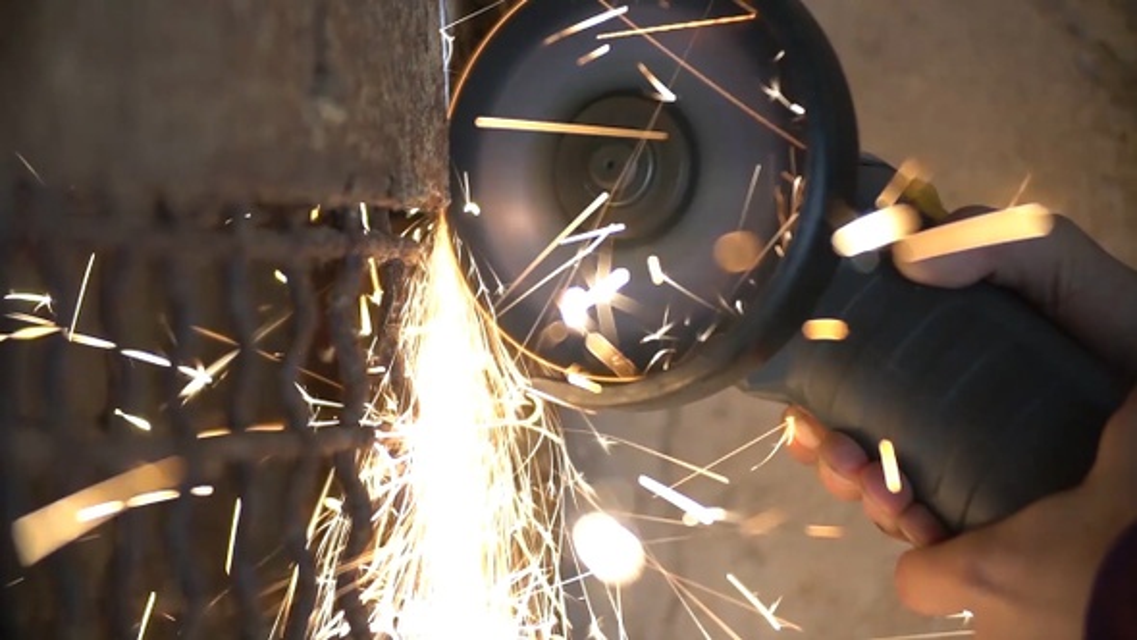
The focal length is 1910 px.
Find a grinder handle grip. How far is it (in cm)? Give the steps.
Pixel: (954, 392)
Edges: (796, 338), (1093, 446)
Apparent size = sqrt((1093 - 796)^2 + (446 - 338)^2) = 316 px
Physical size ≈ 10.5 cm
Depth = focal length * physical size / apparent size = 1910 * 10.5 / 316 = 63.5 cm
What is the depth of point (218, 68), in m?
0.549
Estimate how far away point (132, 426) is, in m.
0.552
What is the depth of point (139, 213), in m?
0.541
